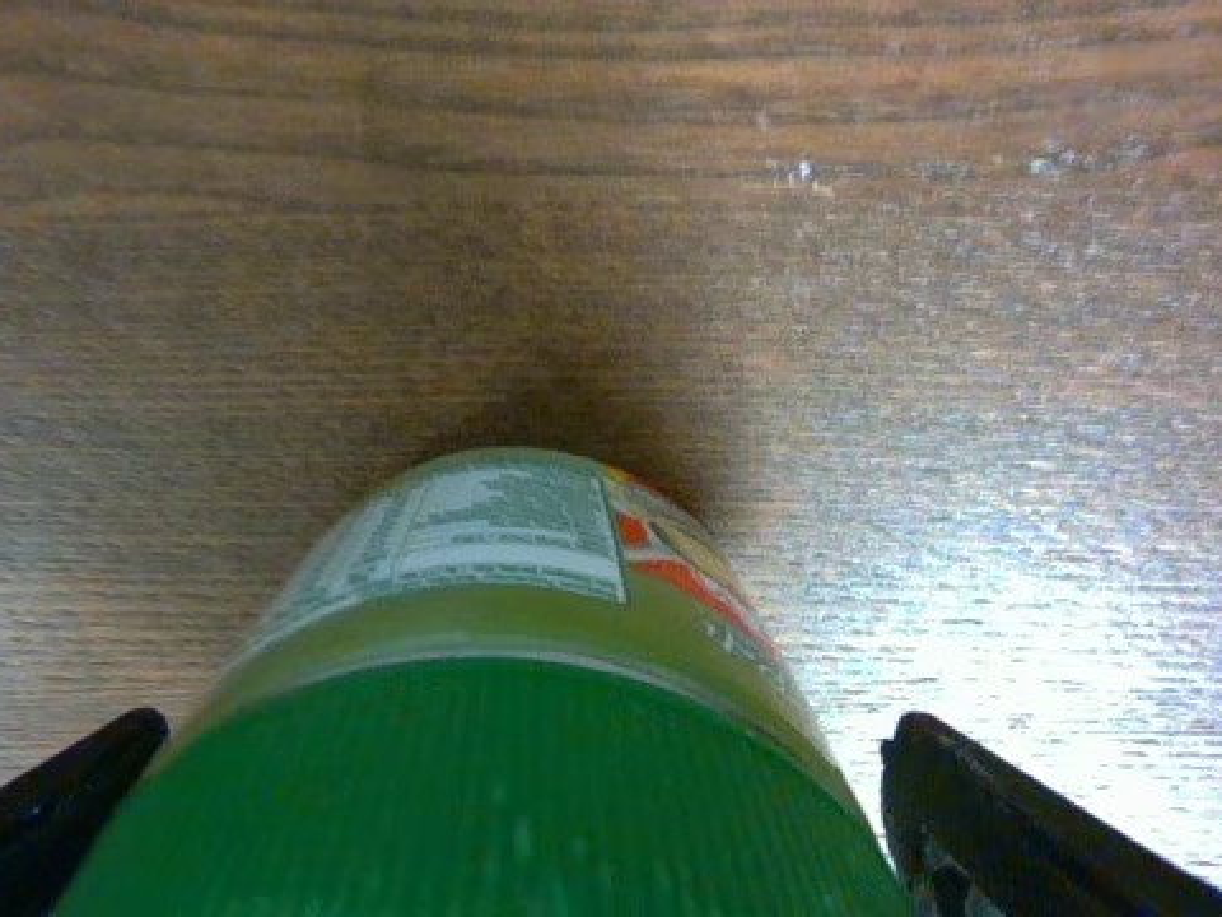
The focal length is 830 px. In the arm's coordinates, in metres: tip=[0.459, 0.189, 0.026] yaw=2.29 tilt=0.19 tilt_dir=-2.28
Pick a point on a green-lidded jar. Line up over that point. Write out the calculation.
Green-lidded jar: pixel (502, 734)
Where the gripper would land: (525, 646)
Error right in the image: about -0.001 m
Error up in the image: about 0.019 m (as if seen from straight overhead; perspective puts the point's pixel below the landing spot)
Image right, in the arm's axes = (cos(yaw), sin(yaw)) = (cos(2.29), sin(2.29)) = (-0.659, 0.752)
Image up, in the arm's axes = (-sin(yaw), cos(yaw)) = (-0.752, -0.659)
Move = error right * image right + error up * image up = -0.001 * (-0.659, 0.752) + 0.019 * (-0.752, -0.659) = (-0.014, -0.013) m
Target = tip + move = (0.459, 0.189) + (-0.014, -0.013) = (0.445, 0.176) m
Distance to move = sqrt((-0.014)^2 + (-0.013)^2) = 0.019 m
Lined up to begin with (within 0.02 m)? 0.019 < 0.02, so yes
